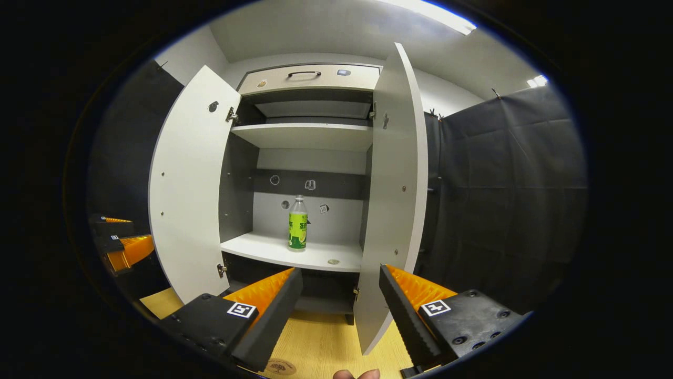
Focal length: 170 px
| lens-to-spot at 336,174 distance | 72.5 cm |
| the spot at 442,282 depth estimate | 80.3 cm |
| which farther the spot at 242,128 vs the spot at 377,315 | The spot at 242,128 |
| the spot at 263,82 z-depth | 41.2 cm |
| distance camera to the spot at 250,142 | 58.8 cm |
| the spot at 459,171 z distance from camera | 86.0 cm |
